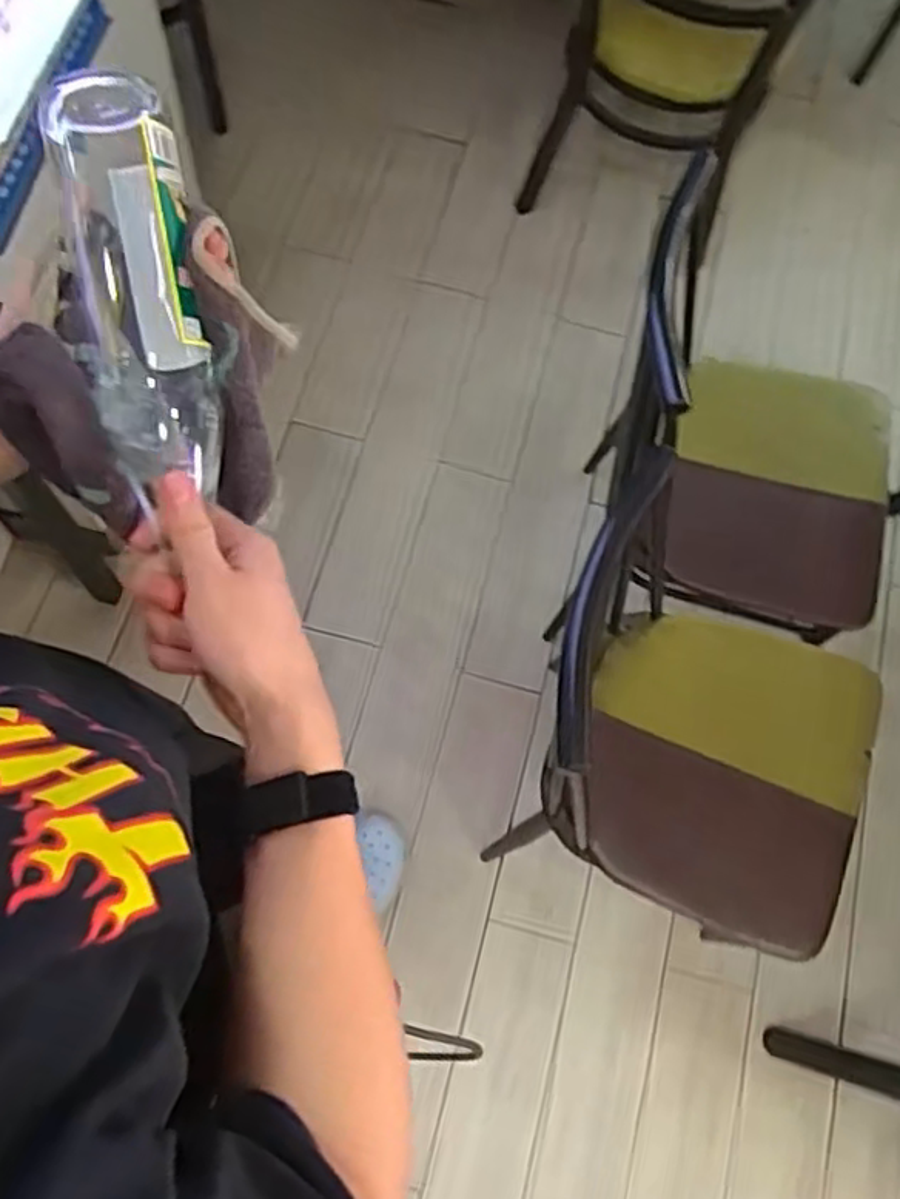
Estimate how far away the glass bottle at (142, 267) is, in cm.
47.7
